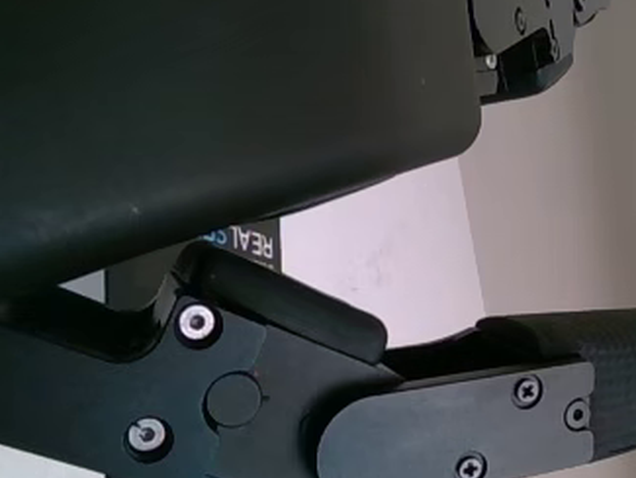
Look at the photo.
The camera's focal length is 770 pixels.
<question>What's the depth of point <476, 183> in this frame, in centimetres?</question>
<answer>52 cm</answer>
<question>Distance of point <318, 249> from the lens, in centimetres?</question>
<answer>32 cm</answer>
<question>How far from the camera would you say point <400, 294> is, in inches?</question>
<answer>15 in</answer>
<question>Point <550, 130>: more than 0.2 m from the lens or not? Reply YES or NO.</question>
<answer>YES</answer>
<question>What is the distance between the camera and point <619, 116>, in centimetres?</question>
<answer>47 cm</answer>
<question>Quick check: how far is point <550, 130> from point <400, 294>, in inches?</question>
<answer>7 in</answer>
